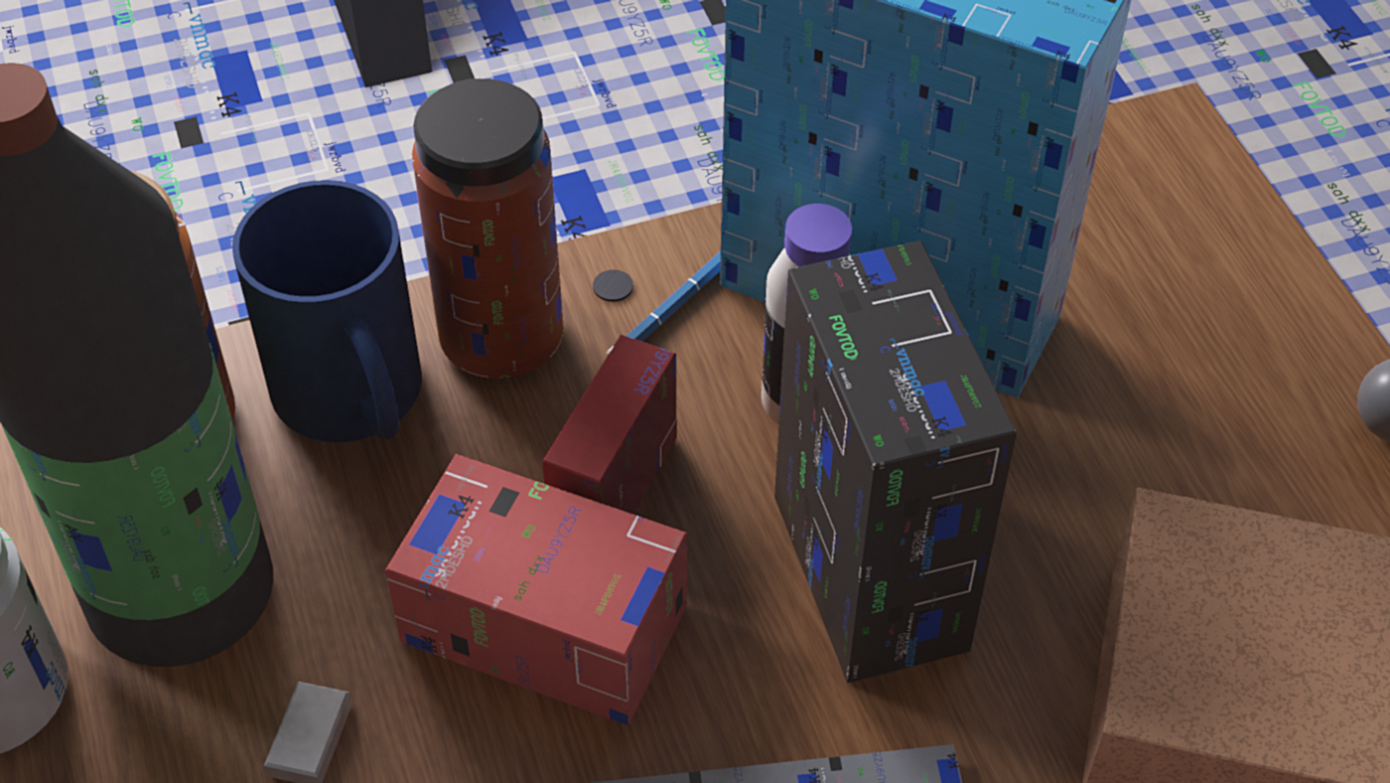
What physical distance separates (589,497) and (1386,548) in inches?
13.84

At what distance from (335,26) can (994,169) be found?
174.3 cm

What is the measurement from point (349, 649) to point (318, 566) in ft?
0.161

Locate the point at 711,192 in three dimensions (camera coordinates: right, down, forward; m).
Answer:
(0.019, -0.231, 2.331)

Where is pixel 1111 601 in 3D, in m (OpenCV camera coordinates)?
(0.190, 0.096, 0.918)

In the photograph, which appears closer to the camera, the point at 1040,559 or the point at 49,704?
the point at 49,704

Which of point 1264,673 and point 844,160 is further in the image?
point 844,160

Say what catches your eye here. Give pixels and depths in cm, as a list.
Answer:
- box [888,458]: 78.1 cm
- block [308,733]: 87.7 cm

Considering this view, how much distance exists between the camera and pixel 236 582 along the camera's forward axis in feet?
2.937

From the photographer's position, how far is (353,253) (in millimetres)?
993

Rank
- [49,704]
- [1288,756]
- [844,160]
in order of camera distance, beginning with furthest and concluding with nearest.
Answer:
1. [844,160]
2. [49,704]
3. [1288,756]

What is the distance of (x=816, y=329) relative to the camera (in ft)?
2.696

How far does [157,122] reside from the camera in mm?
2399

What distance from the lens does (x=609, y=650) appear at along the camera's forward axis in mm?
849

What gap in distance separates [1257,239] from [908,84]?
0.936 feet

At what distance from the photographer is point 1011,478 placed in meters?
0.980

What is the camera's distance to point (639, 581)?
870 millimetres

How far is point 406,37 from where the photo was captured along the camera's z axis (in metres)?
2.396
